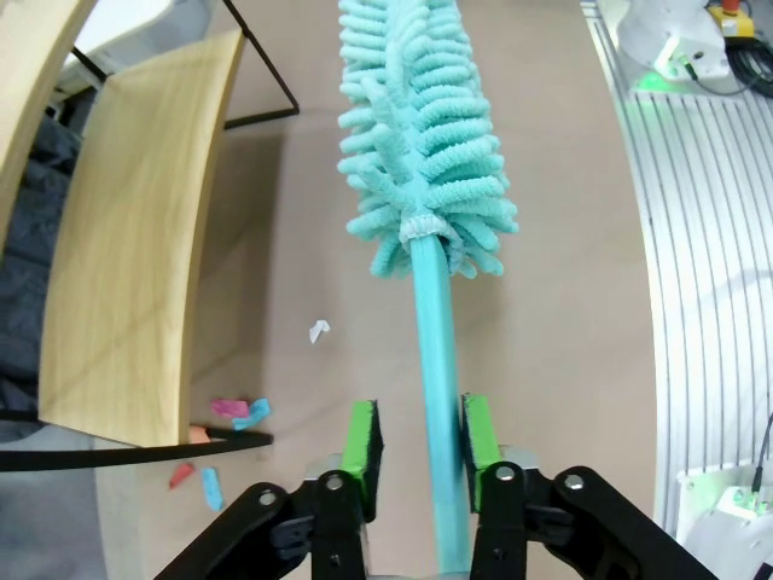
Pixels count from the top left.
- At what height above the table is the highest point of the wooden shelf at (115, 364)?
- 0.163 meters
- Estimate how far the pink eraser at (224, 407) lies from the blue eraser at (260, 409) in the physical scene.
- 0.047 meters
